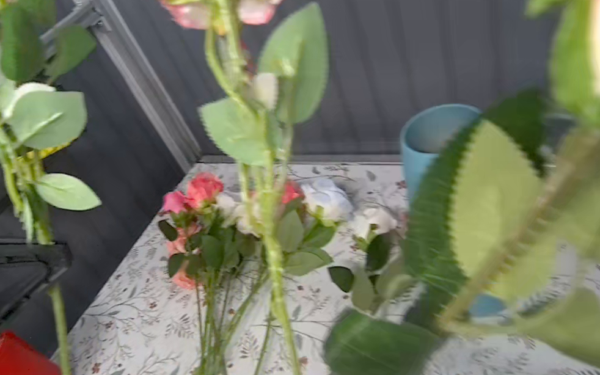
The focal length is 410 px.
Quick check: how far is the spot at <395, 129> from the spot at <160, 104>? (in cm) 51.4 centimetres
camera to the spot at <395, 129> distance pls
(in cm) 72.2 centimetres
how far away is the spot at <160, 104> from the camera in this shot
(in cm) 90.6 centimetres
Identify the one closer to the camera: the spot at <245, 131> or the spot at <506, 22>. the spot at <245, 131>
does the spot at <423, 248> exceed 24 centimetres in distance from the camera no
